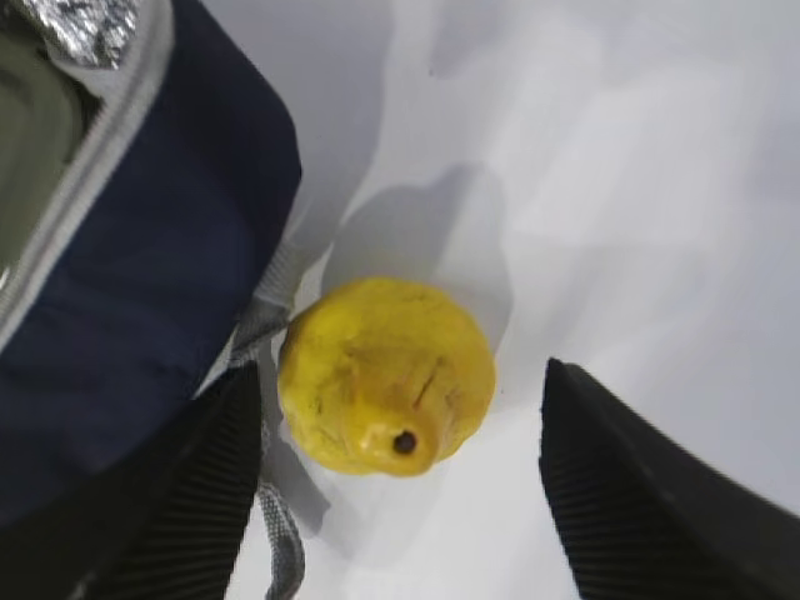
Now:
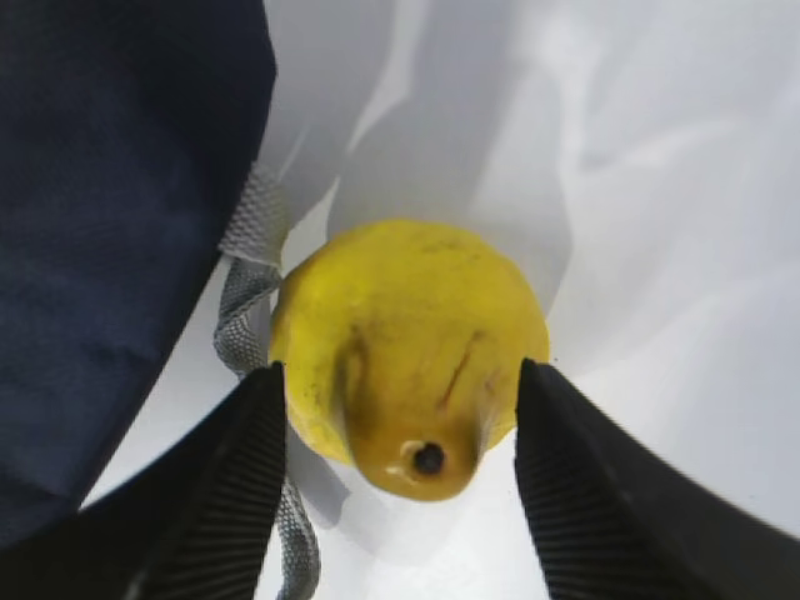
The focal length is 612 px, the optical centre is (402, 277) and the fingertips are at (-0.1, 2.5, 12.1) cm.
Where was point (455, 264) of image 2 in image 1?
[424, 310]
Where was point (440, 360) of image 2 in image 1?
[413, 377]
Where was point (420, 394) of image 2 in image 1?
[398, 399]
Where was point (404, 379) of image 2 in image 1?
[386, 388]
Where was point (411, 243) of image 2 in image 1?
[392, 294]
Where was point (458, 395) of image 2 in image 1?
[426, 402]
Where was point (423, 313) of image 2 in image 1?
[400, 343]
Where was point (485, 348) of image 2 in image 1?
[446, 371]
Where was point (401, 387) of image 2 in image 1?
[385, 394]
